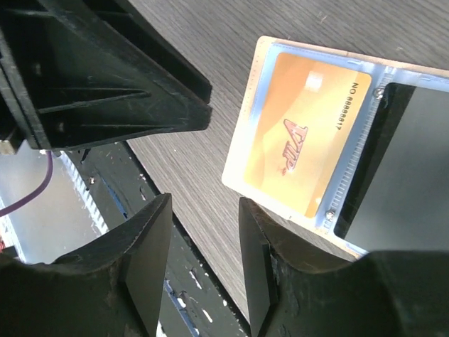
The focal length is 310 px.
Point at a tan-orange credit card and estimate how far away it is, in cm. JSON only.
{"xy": [316, 91], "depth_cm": 17.1}
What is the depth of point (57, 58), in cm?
12.8
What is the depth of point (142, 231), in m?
0.097
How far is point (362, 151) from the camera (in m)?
0.159
